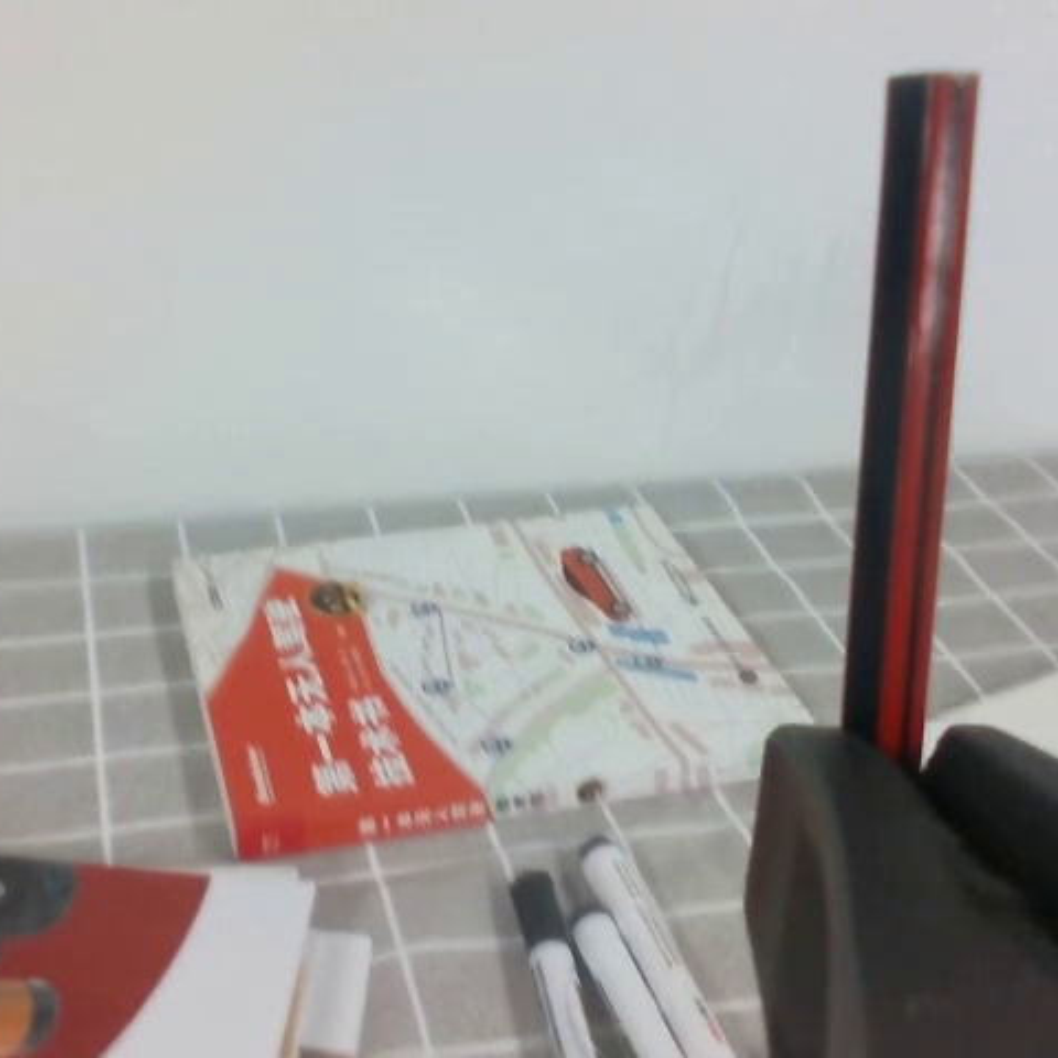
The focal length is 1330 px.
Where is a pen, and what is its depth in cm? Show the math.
Position in the image: (909, 422)
Edges: (883, 752), (934, 73)
Apparent size = sqrt((934 - 883)**2 + (752 - 73)**2) = 681 px
Actual size ~ 5.3 cm
Depth = focal length * actual size / apparent size = 1330 * 5.3 / 681 = 10.4 cm
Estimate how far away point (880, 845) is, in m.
0.093
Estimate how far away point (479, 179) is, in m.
0.610
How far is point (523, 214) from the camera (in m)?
0.626
